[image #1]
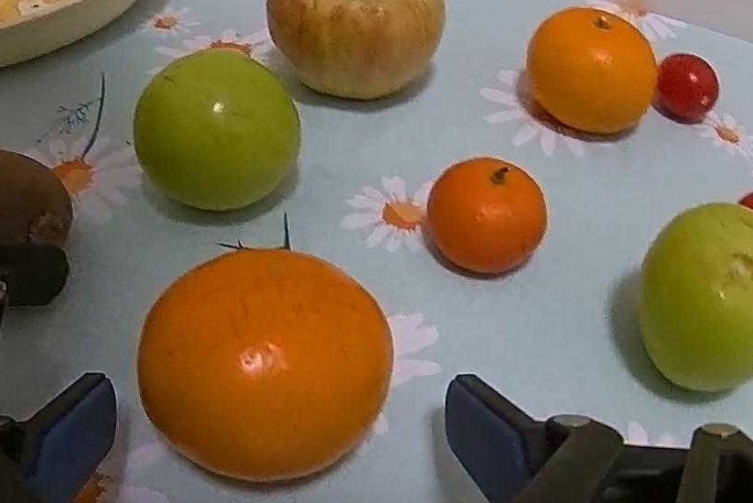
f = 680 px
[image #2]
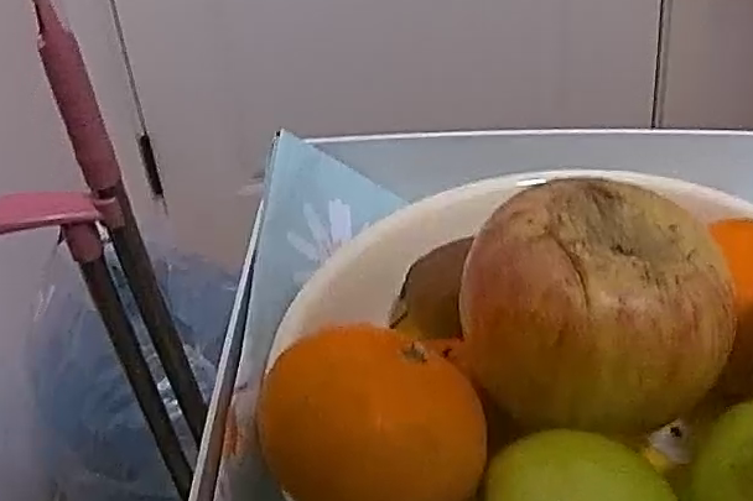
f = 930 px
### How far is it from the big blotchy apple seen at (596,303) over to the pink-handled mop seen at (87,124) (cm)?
33.6 centimeters

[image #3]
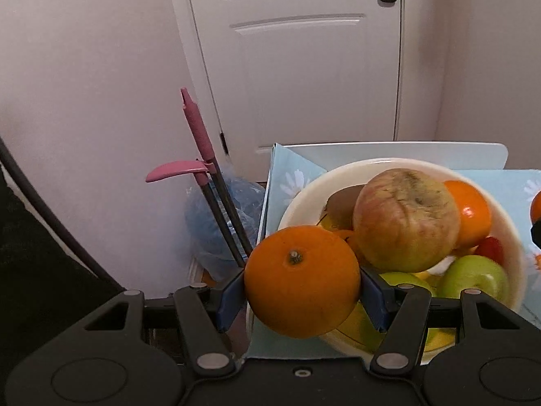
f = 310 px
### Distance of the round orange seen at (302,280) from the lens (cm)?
12.2 centimeters

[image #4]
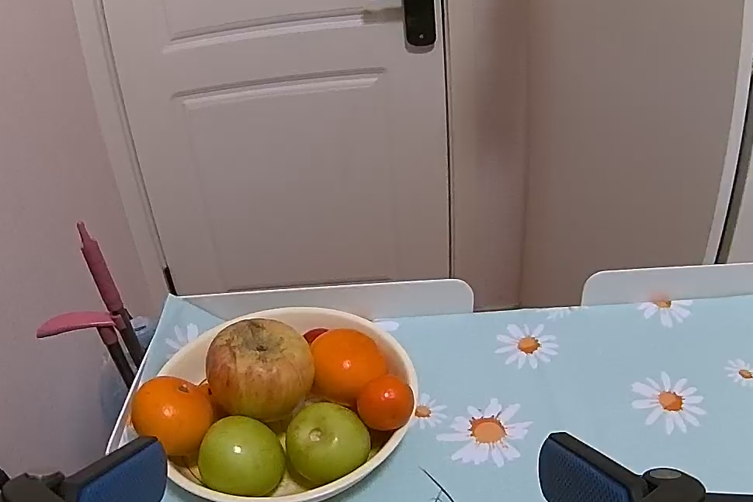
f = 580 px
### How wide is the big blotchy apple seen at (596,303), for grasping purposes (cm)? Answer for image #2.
7.0 centimeters

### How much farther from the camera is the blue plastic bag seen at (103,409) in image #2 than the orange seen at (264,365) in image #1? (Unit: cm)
74.1 centimeters

